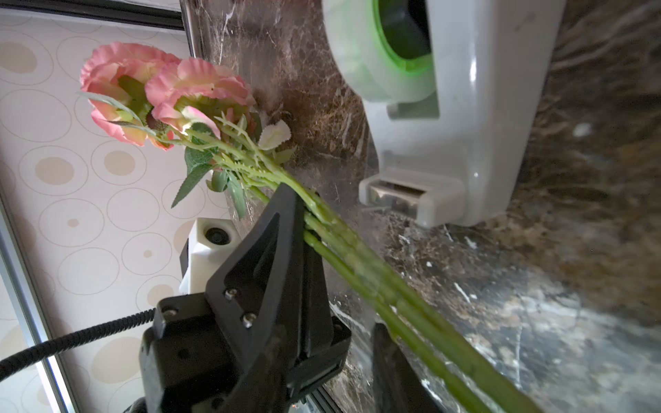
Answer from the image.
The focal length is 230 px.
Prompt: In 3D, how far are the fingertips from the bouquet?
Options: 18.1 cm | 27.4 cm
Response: 18.1 cm

